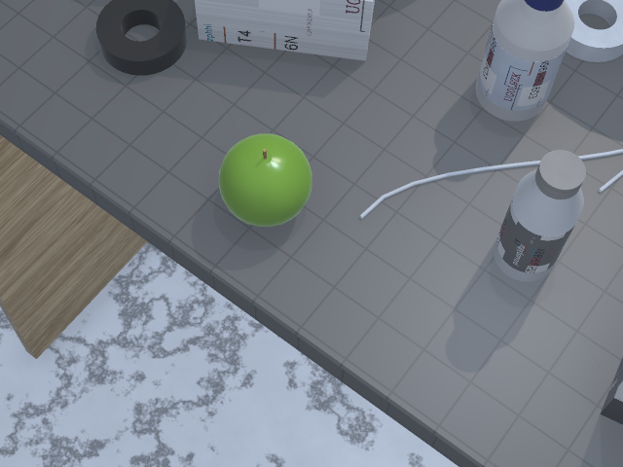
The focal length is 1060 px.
**Question:** Would you say pixel 276,320 sits under 39 in away from the camera? Yes or no?
**Answer:** Yes

**Question:** How far off is pixel 239,143 from whoever took this picture?
**Answer:** Around 30.2 in

**Question:** what's the real distance pixel 239,143 to the bottle at 540,217
**Answer:** Around 8.7 in

**Question:** Camera distance of the bottle at 540,217?
**Answer:** Around 27.7 in

**Question:** Pixel 165,124 is how far from the camera?
**Answer:** Around 32.9 in

